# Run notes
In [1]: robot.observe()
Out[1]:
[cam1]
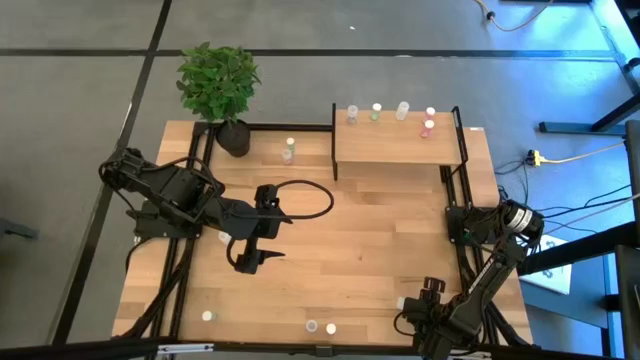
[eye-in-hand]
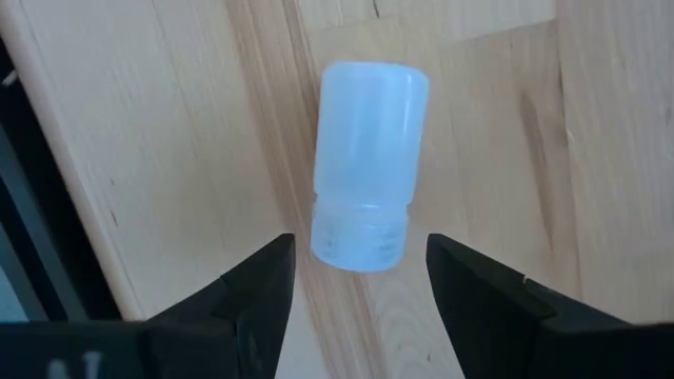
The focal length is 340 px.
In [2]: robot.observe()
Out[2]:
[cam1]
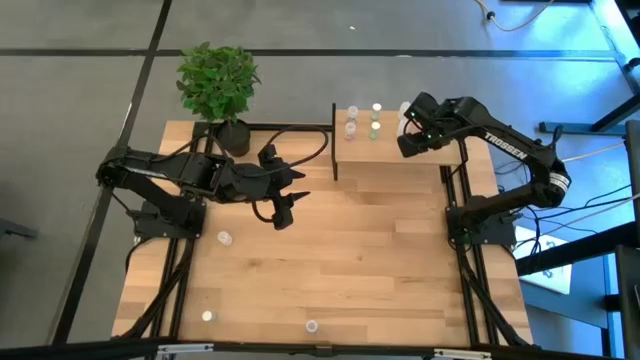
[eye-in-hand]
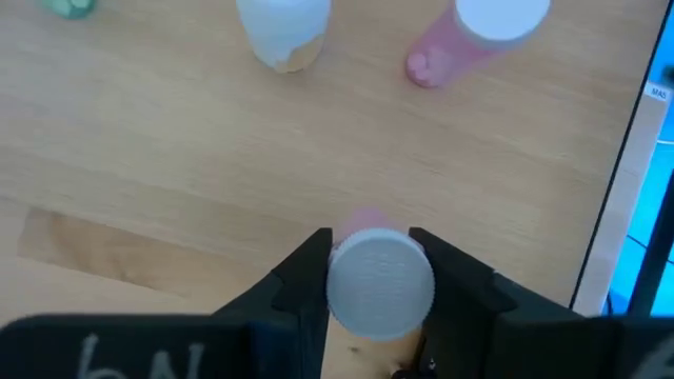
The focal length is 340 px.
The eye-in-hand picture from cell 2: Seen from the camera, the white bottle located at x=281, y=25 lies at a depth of 11.2 cm.
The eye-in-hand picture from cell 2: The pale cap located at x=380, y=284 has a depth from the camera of 7.8 cm.
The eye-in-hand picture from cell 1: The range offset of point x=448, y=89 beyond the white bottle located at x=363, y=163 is 2.8 cm.
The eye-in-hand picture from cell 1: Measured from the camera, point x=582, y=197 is 14.5 cm away.
